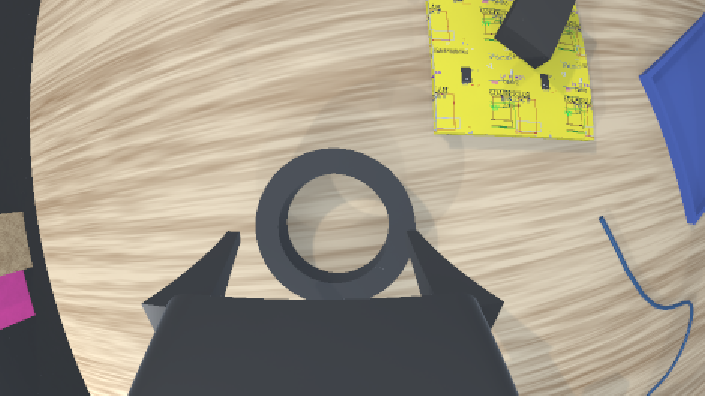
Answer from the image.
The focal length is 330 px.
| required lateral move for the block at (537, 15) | right |
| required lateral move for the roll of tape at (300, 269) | left |
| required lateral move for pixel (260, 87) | left |
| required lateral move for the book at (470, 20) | right |
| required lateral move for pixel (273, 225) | left |
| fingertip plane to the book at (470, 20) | 9.1cm |
